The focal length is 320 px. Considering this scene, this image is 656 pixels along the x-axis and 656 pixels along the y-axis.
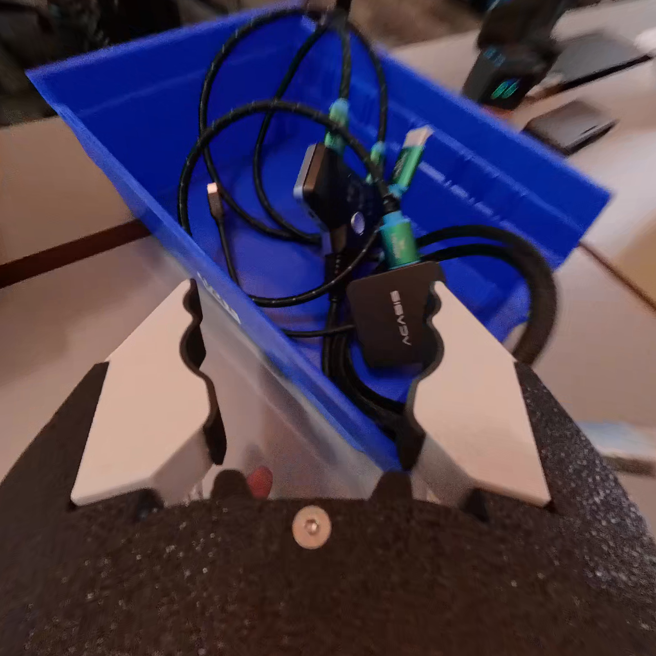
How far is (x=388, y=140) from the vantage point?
10.26 inches

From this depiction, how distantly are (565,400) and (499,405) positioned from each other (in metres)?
0.222

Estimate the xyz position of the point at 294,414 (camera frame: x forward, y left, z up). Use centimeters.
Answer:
(21.3, 2.3, -5.6)

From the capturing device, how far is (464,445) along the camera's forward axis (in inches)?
2.73

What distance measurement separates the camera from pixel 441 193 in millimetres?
257

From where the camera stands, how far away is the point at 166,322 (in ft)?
0.329

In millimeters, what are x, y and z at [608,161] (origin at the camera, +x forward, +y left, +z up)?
(399, -349, 210)

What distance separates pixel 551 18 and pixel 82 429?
2.176 feet

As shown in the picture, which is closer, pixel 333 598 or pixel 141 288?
pixel 333 598

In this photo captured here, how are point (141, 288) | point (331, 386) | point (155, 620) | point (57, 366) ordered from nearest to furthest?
point (155, 620) < point (331, 386) < point (57, 366) < point (141, 288)

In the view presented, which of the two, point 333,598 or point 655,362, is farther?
point 655,362

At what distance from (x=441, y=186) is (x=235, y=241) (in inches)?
6.91

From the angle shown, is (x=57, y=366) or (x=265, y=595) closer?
(x=265, y=595)

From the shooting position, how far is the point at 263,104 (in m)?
0.191

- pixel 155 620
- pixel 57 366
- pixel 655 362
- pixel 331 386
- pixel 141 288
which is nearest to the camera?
pixel 155 620

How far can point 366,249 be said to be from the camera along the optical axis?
20.2 centimetres

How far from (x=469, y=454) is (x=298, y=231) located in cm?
22.7

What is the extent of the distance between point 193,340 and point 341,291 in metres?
0.131

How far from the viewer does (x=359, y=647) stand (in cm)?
4.2

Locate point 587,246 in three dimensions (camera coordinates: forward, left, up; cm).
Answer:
(32.8, -26.3, 8.5)

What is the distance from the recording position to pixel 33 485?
58mm

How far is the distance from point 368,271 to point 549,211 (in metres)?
0.129

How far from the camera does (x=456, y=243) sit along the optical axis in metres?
0.270
